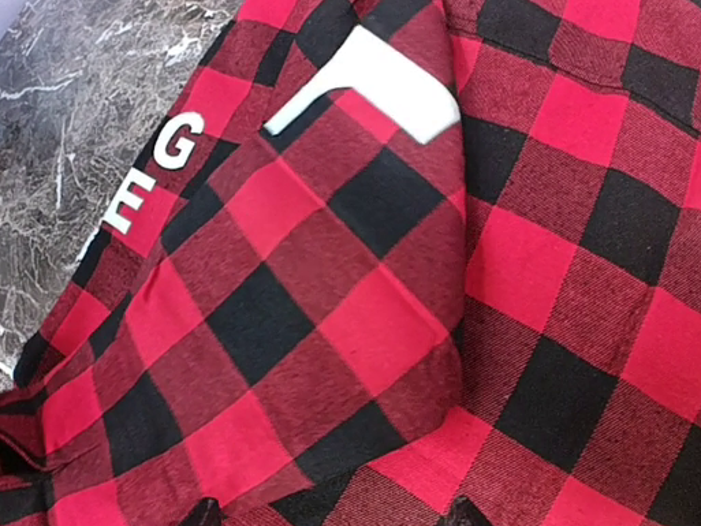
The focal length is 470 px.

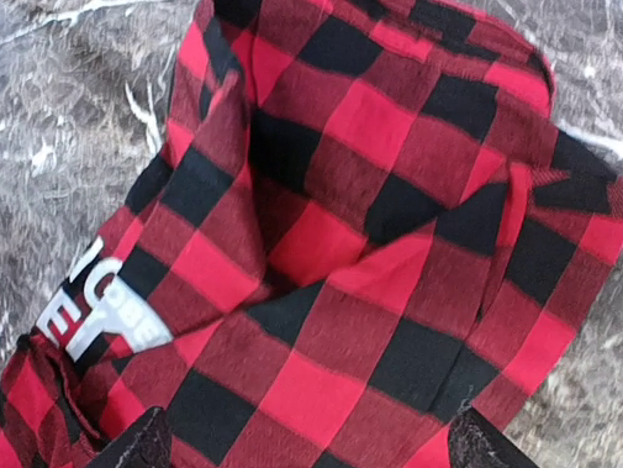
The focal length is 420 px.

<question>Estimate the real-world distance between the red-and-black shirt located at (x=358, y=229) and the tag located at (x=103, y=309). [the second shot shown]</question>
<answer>15.7 centimeters</answer>
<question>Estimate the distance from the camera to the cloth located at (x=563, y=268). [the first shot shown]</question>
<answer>17.5 centimeters</answer>
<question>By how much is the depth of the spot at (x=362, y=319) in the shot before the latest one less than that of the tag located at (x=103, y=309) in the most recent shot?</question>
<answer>5.4 centimeters</answer>
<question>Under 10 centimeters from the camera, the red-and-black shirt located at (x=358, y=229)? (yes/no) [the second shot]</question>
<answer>no</answer>
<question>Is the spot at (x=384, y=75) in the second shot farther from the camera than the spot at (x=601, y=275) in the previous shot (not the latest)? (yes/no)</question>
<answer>yes</answer>
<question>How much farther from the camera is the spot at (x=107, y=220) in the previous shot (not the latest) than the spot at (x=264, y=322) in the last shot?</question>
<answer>5.6 centimeters</answer>
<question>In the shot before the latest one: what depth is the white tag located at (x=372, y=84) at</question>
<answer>20.9 centimeters</answer>
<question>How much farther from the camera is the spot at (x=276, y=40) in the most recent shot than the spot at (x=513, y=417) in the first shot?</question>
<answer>5.6 centimeters</answer>
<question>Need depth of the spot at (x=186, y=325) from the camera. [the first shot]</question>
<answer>19.9 centimeters</answer>
